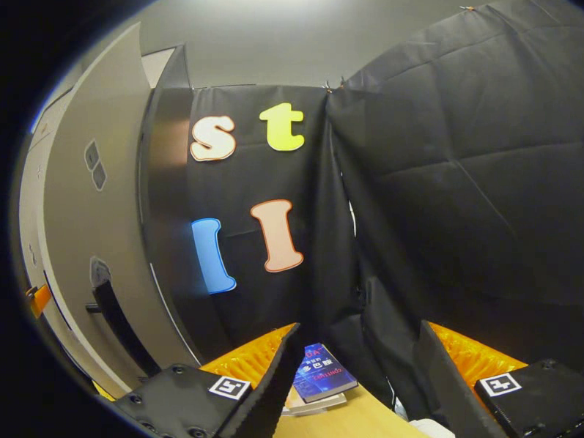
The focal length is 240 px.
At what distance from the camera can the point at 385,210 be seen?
0.726m

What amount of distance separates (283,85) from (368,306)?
1.201 m

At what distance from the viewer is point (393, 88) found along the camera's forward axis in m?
0.596

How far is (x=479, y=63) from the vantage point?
298mm

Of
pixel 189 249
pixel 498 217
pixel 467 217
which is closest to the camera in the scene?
pixel 498 217

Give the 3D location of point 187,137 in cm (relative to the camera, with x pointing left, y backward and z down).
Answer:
(32.1, -60.4, -26.0)

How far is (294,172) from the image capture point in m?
0.961

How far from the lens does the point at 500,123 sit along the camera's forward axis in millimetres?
299

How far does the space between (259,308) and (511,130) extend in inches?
39.82

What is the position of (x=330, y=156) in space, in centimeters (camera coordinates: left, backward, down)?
(-15.4, -98.2, -30.9)

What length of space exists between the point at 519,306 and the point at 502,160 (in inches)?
14.72

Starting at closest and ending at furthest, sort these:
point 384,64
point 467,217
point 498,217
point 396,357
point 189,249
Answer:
1. point 498,217
2. point 467,217
3. point 189,249
4. point 384,64
5. point 396,357

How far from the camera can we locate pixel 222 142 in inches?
34.47

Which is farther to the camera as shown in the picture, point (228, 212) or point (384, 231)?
point (228, 212)

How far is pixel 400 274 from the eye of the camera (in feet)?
2.271

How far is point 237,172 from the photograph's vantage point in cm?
89.3

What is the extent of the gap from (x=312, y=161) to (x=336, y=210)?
0.264 meters

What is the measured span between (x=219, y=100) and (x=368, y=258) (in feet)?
3.251

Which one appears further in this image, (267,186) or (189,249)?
(267,186)

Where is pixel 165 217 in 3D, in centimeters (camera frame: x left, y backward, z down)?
(24.9, -41.0, -0.5)

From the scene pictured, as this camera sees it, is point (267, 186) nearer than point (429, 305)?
No

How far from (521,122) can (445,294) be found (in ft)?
1.763

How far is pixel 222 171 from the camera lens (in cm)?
87.4
